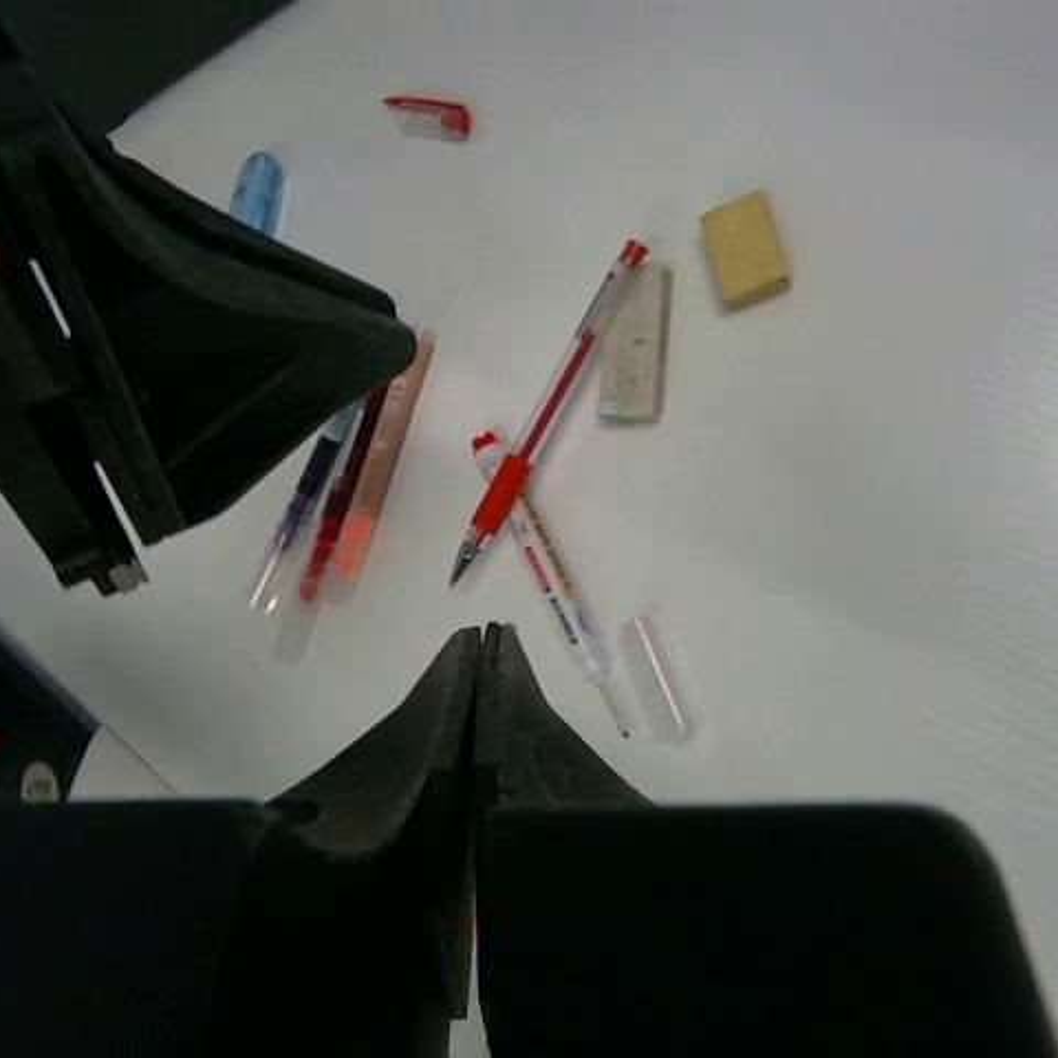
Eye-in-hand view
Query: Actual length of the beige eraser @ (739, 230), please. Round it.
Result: About 3 cm
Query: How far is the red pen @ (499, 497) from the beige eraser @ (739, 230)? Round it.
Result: About 12 cm
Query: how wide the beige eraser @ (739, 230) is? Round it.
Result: About 2 cm
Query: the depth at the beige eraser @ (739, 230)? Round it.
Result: About 28 cm
